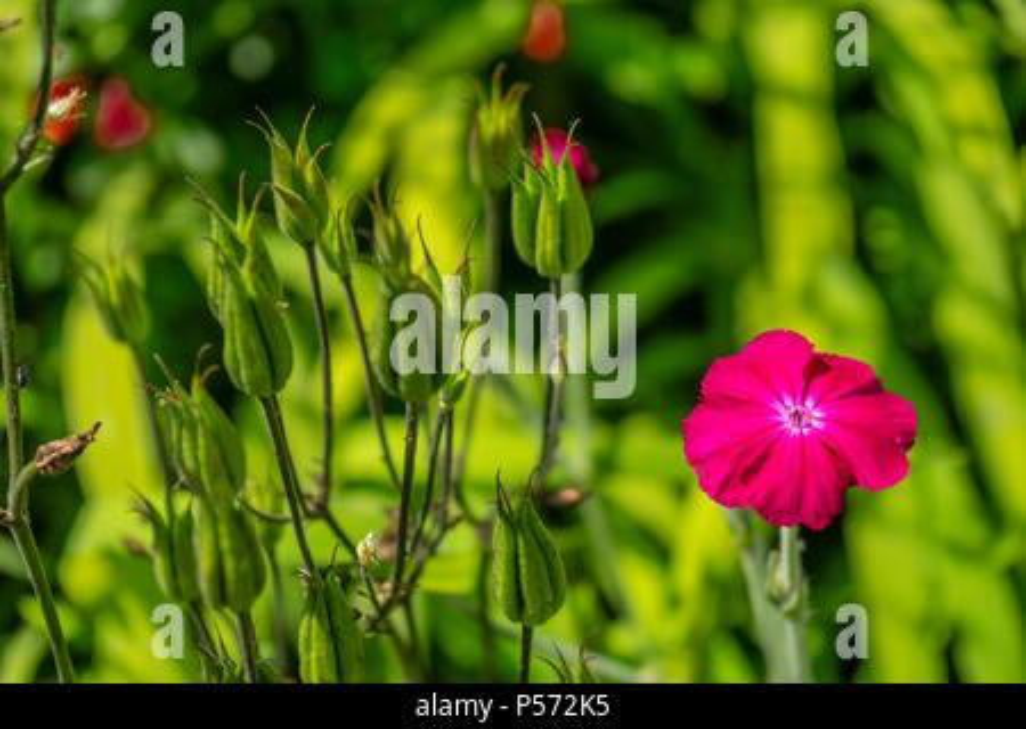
Q1. Determine the length of the thin branching stem located at (324, 379). Tell me briefly.
A1. 1.5 inches or so.

Q2. how far away is the seed pod located at (552, 215) from the camera in this shot
Tell me briefly.
A2. 9.8 inches.

Q3. Do you know how wide the seed pod located at (552, 215) is? Tell me briefly.
A3. About 0.4 inches, judging by the image.

Q4. How wide do my fingers need to spread to hold the pink flower petal located at (796, 484)? Tell me briefly.
A4. Maybe 0.5 inches.

Q5. How far should the jaws open to grab the magenta flower located at (794, 431)? Tell me briefly.
A5. About 1.2 inches.

